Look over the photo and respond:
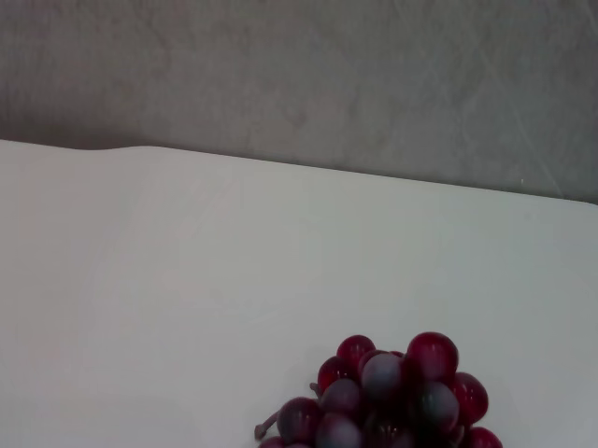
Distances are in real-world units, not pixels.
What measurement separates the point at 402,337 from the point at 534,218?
0.190 m

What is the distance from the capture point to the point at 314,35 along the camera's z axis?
43.0 cm

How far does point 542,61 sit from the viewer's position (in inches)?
16.59

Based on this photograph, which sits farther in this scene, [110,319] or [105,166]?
[105,166]

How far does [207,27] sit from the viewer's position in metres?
0.432

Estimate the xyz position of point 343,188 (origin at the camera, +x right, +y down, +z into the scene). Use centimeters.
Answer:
(3.2, -3.1, 46.7)

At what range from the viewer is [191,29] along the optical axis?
0.433 metres

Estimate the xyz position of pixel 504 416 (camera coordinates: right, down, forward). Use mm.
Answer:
(108, 104, 309)

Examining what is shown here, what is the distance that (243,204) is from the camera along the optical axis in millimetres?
435

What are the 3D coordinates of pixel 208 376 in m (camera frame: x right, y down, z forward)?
(-0.052, 0.082, 0.308)

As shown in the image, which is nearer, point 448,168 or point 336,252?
point 336,252

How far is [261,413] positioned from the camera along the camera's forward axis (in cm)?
29.5

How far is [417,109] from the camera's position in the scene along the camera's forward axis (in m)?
0.455

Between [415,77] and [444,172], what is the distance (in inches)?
3.57

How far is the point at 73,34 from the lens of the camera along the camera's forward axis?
1.444ft

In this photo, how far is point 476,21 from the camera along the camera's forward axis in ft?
1.353

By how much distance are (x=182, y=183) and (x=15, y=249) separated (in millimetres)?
129

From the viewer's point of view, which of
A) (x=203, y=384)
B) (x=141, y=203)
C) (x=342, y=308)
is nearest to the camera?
(x=203, y=384)

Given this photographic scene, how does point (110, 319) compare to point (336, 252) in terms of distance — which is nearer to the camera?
point (110, 319)

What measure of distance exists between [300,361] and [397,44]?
0.249 m

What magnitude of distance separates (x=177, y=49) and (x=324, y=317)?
24.3 centimetres

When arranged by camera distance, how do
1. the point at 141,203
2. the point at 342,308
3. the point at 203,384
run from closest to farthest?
the point at 203,384 < the point at 342,308 < the point at 141,203
